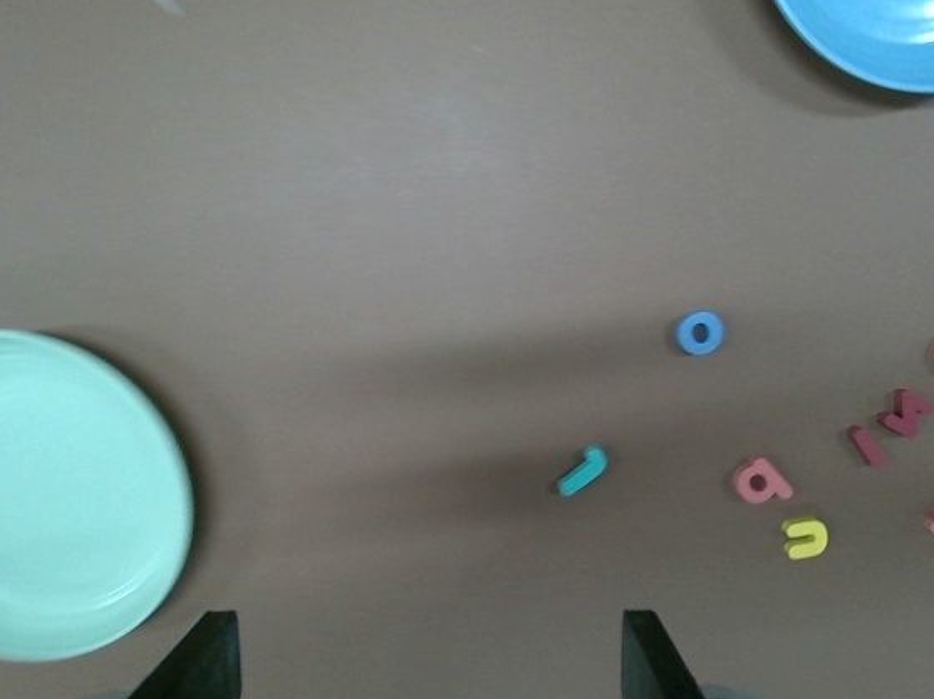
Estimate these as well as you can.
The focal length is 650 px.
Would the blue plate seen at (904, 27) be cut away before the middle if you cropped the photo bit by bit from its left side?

No.

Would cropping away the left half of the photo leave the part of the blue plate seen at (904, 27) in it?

Yes.

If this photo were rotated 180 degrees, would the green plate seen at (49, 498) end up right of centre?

Yes.

